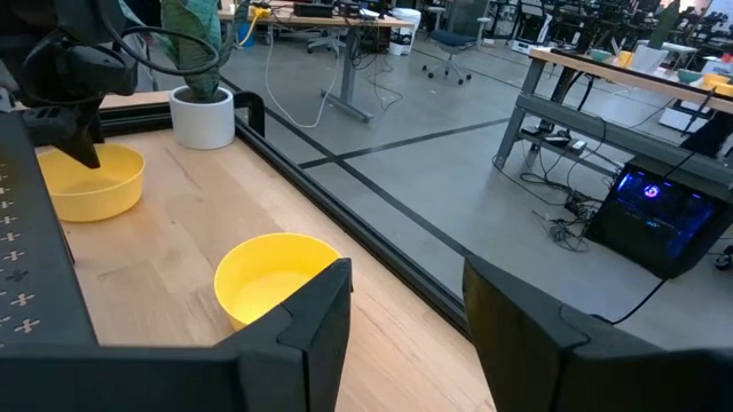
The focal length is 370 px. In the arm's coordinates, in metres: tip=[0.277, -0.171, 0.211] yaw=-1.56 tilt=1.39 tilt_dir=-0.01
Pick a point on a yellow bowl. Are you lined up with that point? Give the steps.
Yellow bowl: pixel (95, 193)
Going straight down, the gripper lands: below the image
Offset right in the image ≈ -0.292 m
Offset up in the image ≈ 0.266 m
Image right, in the arm's axes = (cos(yaw), sin(yaw)) = (cos(-1.56), sin(-1.56)) = (0.011, -1.000)
Image up, in the arm's axes = (-sin(yaw), cos(yaw)) = (1.000, 0.011)
Move = offset right × image right + offset up × image up = -0.292 × (0.011, -1.000) + 0.266 × (1.000, 0.011) = (0.263, 0.295) m
New position = tip + move = (0.277, -0.171) + (0.263, 0.295) = (0.540, 0.124) m
Distance to move = √(0.263² + 0.295²) = 0.395 m
Lined up (within 0.02 m)? 0.395 ≥ 0.02, so no
